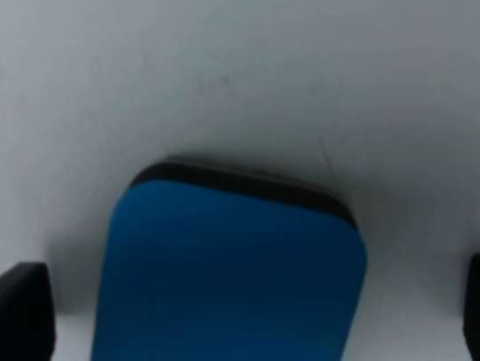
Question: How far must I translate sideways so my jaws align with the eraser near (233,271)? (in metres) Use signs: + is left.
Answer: +0.005

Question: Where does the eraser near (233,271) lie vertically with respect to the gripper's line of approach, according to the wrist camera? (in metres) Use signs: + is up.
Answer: +0.006

